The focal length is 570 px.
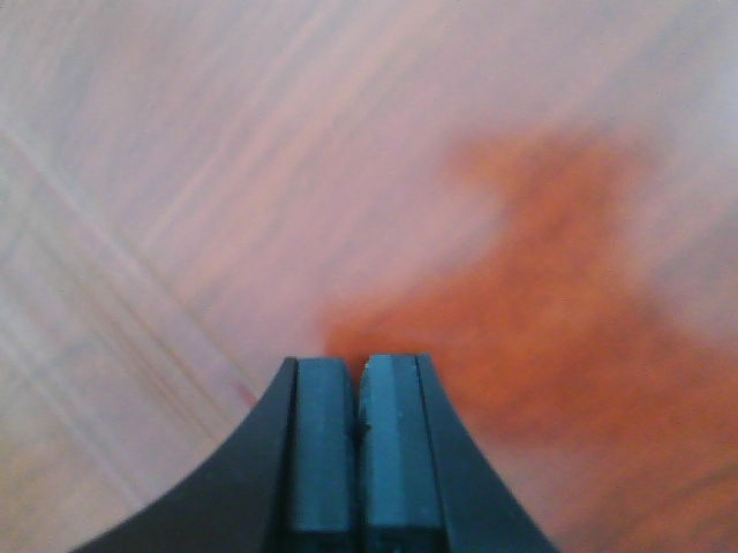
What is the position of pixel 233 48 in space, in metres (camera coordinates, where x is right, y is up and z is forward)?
(-0.026, 0.044, 0.124)

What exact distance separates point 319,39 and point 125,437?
0.107 metres

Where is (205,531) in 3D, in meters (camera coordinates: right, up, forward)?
(-0.016, -0.030, 0.062)

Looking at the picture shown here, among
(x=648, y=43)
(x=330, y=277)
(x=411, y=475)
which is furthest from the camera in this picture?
(x=330, y=277)

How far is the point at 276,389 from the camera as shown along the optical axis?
0.101 meters

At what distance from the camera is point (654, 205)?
0.108 m

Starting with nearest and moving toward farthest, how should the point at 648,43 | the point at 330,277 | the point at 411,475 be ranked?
the point at 411,475
the point at 648,43
the point at 330,277

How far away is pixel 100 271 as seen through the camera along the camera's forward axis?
0.455 ft

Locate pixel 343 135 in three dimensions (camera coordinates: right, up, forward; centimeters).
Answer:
(-0.3, 2.5, 12.0)

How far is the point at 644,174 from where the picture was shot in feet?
0.353

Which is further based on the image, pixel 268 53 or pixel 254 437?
pixel 268 53

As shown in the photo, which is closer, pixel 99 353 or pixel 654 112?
pixel 654 112

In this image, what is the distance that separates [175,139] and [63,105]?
2.8 cm

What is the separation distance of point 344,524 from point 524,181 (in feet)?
0.233

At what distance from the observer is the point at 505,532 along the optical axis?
66mm

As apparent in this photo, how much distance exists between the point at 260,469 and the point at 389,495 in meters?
0.018

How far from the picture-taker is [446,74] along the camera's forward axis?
0.113 meters

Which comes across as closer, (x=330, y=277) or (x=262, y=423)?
(x=262, y=423)

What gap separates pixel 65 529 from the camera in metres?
0.153

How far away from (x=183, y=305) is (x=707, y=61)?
118mm

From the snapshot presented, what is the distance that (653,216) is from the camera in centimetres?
10.8

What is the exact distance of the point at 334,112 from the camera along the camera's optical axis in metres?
0.120

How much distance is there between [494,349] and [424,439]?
38mm
